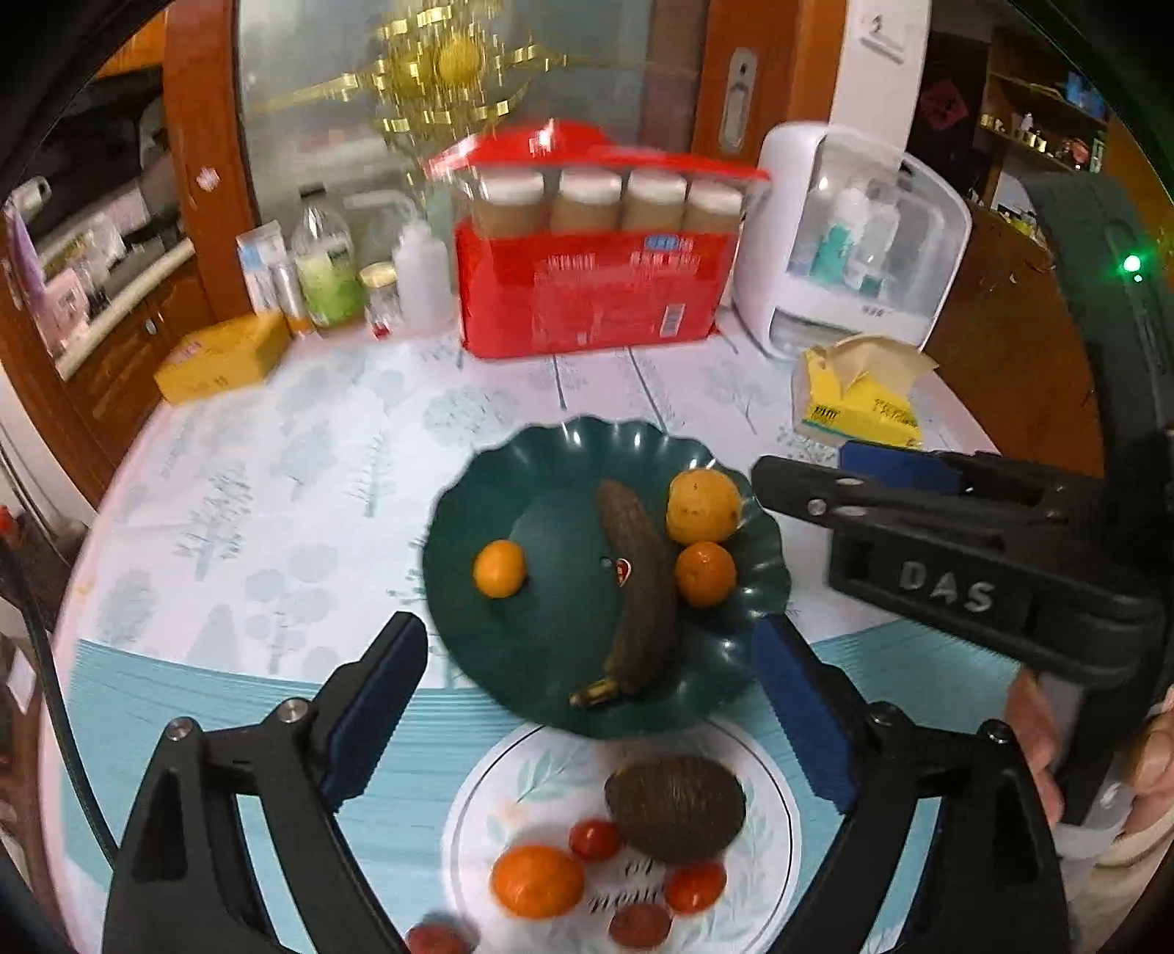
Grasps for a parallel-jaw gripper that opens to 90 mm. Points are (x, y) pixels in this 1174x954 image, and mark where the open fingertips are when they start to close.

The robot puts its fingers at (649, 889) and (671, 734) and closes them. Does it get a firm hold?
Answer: Yes

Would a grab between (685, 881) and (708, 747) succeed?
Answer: Yes

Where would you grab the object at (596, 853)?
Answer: [[652, 884], [657, 742]]

